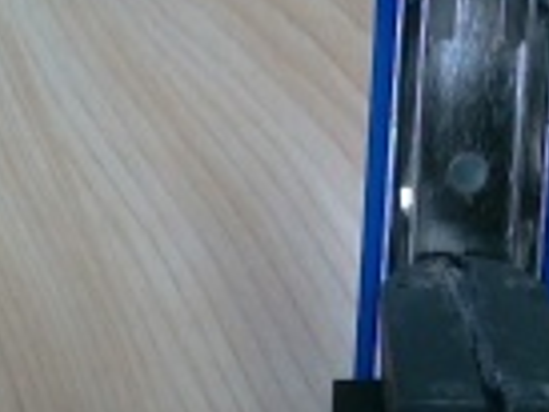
Prompt: Quick one: depth of point x=98, y=190? Answer in inches.
Response: 8.6 in

Prompt: Need the farther of point x=450, y=398 and point x=110, y=390 from the camera.
Response: Point x=110, y=390

Prompt: Point x=238, y=166 closer than 4 in to the lens? (yes/no)
Response: No

Prompt: I'd like to know the distance between point x=110, y=390 and point x=158, y=98. Answer in inches.
Response: 3.3 in

Prompt: How far does point x=190, y=234 lie from the point of view of this shot? Answer in inches.
Response: 8.1 in

Prompt: What's the range from the camera to point x=174, y=194? Answer in inches.
Response: 8.4 in

Prompt: What's the z-distance of point x=158, y=98 from the camera? Answer in inches.
Response: 9.3 in

Prompt: how far point x=174, y=194 from point x=450, y=398
Answer in inches.
Response: 5.7 in

